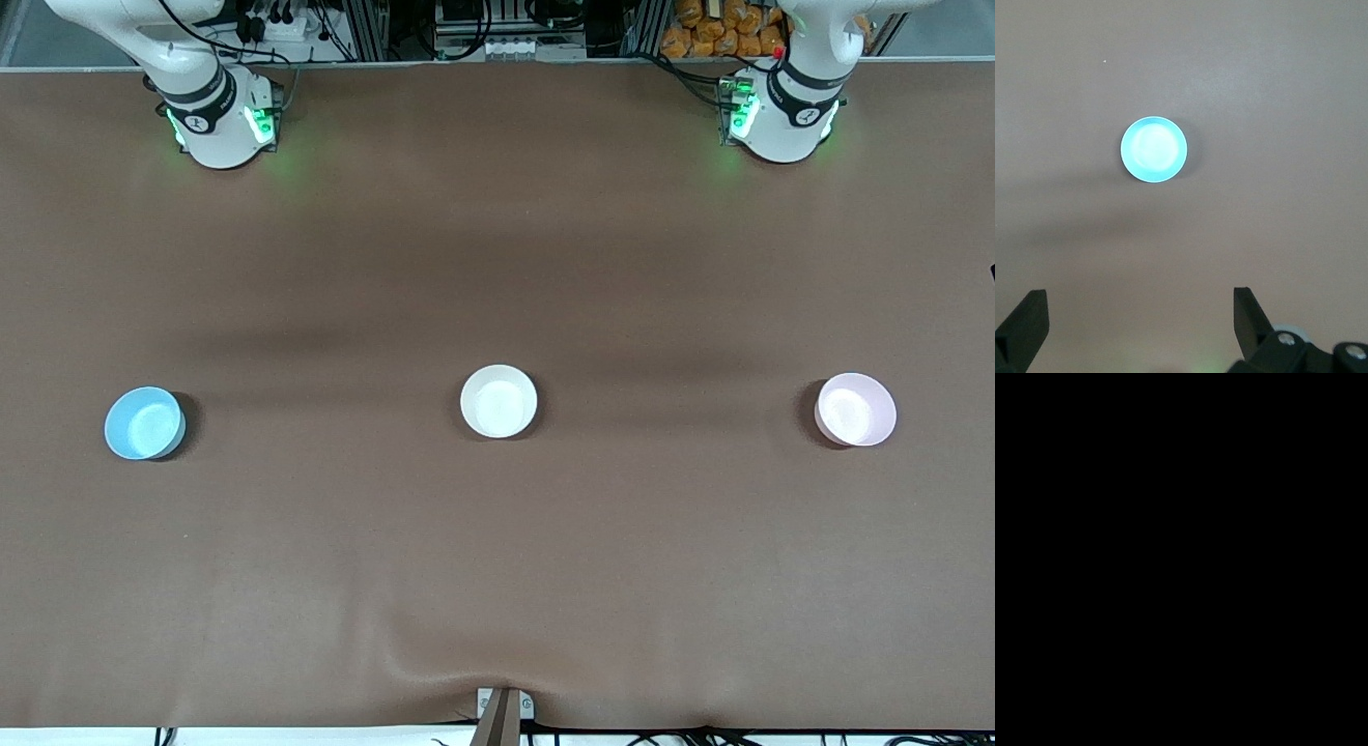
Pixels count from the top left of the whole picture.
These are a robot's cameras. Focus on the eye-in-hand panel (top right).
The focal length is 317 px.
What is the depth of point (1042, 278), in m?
0.674
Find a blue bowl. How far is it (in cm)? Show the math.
Position in the image: (1153, 149)
Edges: (1120, 149), (1187, 149)
Apparent span = 1187 - 1120 = 67 px
Physical span ~ 12.6 cm
Depth = focal length * physical span / apparent span = 317 * 12.6 / 67 = 59.6 cm
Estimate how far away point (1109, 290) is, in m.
0.674
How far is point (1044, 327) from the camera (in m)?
0.145
